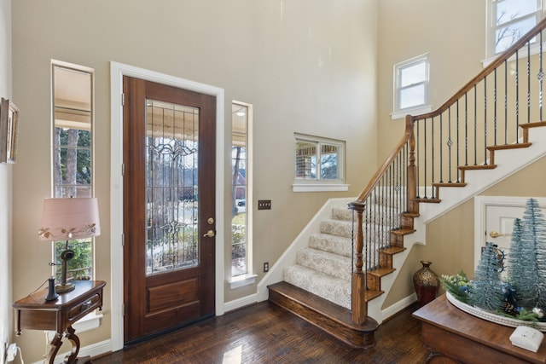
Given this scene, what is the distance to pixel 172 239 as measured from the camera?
266 cm

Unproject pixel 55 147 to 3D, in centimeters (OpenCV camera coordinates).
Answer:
(-179, -29, 216)

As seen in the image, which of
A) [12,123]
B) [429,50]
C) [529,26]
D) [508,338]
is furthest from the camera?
[429,50]

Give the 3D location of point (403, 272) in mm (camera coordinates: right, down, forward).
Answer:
(1496, 1040, 3027)

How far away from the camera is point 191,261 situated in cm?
277

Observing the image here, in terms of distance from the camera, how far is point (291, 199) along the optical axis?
3.55 m

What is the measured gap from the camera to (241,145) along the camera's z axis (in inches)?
125

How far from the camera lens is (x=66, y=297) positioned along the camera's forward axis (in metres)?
1.79

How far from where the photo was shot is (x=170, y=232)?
8.68 ft

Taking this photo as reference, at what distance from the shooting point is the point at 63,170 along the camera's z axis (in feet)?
7.23

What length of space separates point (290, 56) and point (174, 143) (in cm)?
199

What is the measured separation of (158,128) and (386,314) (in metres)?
3.06

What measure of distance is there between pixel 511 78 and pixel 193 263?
15.0 feet

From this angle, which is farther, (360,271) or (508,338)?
(360,271)

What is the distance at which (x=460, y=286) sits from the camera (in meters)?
1.58

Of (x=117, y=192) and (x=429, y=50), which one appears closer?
(x=117, y=192)

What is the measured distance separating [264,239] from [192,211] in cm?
98

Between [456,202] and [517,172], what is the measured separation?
1.89ft

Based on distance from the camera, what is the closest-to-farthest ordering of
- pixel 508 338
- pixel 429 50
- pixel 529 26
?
pixel 508 338
pixel 529 26
pixel 429 50

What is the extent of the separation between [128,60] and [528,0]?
4.96 metres

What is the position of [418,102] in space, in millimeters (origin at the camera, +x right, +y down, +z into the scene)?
(2419, -1319, 4379)

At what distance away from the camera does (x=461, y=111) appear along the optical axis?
3826 millimetres

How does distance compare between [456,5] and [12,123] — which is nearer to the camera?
[12,123]
